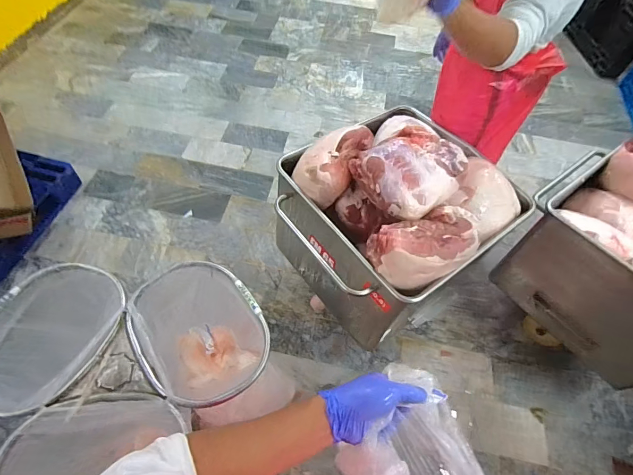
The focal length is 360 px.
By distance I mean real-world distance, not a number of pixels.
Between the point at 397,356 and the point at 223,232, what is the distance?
3.591 ft

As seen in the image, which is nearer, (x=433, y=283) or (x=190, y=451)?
(x=190, y=451)

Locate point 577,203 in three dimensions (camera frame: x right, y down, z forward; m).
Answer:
(1.087, -0.138, 1.568)

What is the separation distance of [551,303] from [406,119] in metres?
0.943

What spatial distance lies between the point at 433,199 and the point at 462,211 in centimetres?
9.0

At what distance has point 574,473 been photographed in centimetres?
140.2

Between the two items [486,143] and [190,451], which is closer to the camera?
[190,451]

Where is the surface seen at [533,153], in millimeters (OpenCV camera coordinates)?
(1450, -554, 2522)

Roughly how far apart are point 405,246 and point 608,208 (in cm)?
102.5

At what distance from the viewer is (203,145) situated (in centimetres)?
224.7

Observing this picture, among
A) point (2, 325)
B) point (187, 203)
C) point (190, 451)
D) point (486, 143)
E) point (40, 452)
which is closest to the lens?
point (190, 451)

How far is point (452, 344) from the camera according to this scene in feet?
5.468

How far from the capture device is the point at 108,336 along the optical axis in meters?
0.797

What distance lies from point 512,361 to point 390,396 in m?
1.456

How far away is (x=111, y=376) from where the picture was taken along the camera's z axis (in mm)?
754

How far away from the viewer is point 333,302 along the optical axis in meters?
1.444

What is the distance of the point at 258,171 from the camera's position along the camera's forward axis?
2191mm

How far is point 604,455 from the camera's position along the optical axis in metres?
1.448

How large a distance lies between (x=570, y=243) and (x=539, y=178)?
1180 millimetres

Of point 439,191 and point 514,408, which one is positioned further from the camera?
point 514,408

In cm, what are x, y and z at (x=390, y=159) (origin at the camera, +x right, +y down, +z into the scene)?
(21.0, -22.4, 106.7)

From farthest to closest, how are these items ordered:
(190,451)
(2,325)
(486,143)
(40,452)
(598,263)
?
(486,143)
(598,263)
(2,325)
(40,452)
(190,451)

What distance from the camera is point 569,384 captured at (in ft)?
5.264
